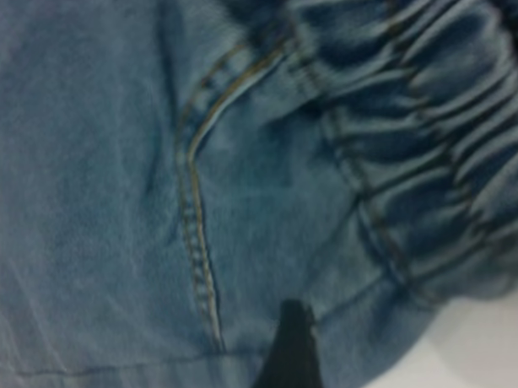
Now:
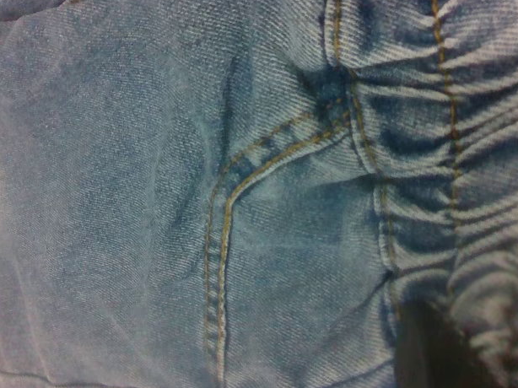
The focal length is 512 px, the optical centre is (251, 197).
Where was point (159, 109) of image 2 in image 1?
[109, 76]
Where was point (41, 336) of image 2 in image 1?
[50, 330]
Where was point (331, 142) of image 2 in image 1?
[267, 71]
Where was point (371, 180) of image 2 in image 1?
[316, 107]
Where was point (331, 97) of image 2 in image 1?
[264, 21]
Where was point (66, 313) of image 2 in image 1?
[67, 303]
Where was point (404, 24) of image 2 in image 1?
out of view
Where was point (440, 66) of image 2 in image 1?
out of view
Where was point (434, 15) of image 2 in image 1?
out of view
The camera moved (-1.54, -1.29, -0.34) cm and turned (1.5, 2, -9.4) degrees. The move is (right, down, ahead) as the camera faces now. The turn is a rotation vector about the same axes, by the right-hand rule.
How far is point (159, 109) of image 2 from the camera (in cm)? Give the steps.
Same point in image 1: (109, 76)
Lens distortion: small
Corrected for the turn = (109, 76) rotated by (-1.5, -2, 9.4) degrees = (111, 66)
Disparity in x = 111 - 159 = -48 px
Pixels from centre = 111 - 251 = -140 px
Depth = (focal length * move right - pixels from centre * move ahead) / disparity = (512 * (-1.54) - (-140) * (-0.34)) / (-48) = (-788.48 - 47.6) / (-48) = -836.08 / (-48) = 17.4 cm
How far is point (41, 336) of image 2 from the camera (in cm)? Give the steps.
Same point in image 1: (50, 330)
Lens distortion: small
Corrected for the turn = (50, 330) rotated by (-1.5, -2, 9.4) degrees = (7, 310)
Disparity in x = 7 - 41 = -34 px
Pixels from centre = 7 - 251 = -244 px
Depth = (focal length * move right - pixels from centre * move ahead) / disparity = (512 * (-1.54) - (-244) * (-0.34)) / (-34) = (-788.48 - 82.96) / (-34) = -871.44 / (-34) = 25.6 cm
